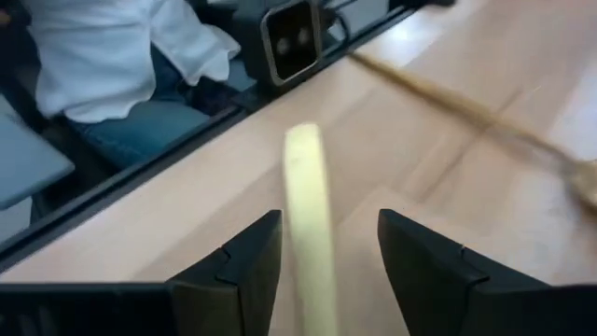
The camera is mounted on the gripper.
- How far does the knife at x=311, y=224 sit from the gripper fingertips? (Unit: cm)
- 1.5 centimetres
